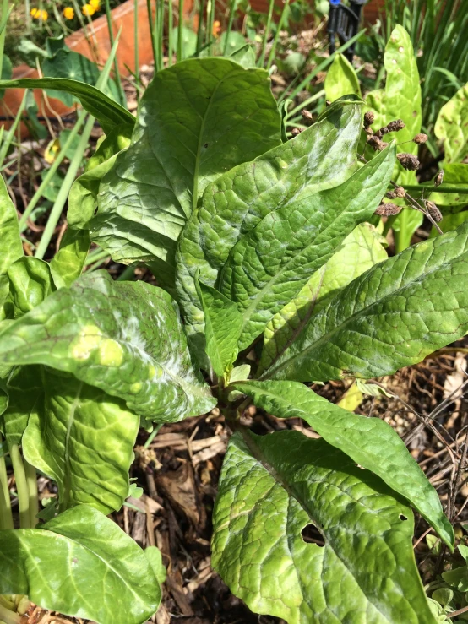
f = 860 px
[INFO] the leafy green vegetable at [260, 198] range from camera: 533 millimeters
